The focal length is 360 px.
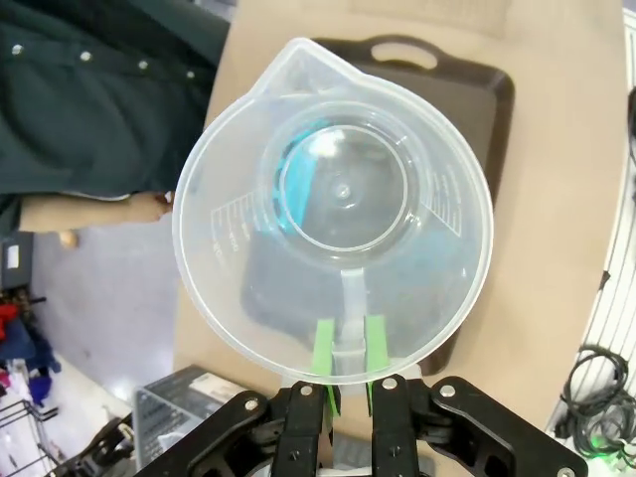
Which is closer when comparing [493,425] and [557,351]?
[493,425]

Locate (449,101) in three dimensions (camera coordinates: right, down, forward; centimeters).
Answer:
(16.2, -17.8, 40.7)

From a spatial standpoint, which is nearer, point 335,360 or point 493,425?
point 493,425

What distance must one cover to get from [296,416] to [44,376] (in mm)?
3118

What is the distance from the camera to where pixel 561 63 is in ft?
1.172

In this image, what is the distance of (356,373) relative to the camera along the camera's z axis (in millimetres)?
107

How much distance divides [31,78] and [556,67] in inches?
26.55

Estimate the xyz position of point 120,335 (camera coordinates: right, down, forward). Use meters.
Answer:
(-1.162, 0.531, 1.838)

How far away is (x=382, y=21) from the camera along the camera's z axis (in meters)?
0.421

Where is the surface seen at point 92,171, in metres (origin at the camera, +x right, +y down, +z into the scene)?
(-0.356, -0.114, 0.480)

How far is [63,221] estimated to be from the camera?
53.1 cm

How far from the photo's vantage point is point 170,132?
1.863ft

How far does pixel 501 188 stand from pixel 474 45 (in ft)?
0.630

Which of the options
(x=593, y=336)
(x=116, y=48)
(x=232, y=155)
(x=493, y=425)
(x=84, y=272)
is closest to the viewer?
(x=493, y=425)

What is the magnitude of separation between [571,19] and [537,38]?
75 mm

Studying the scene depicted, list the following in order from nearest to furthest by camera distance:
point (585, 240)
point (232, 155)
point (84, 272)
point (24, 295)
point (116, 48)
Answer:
point (232, 155) → point (585, 240) → point (116, 48) → point (84, 272) → point (24, 295)

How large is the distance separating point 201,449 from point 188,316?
19.98 inches

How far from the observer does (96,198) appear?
0.577m

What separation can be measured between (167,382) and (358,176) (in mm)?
455

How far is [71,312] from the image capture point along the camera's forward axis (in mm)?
1979

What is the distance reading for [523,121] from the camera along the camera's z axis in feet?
1.265

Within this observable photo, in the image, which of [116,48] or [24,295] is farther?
[24,295]

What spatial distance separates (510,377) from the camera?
0.415m
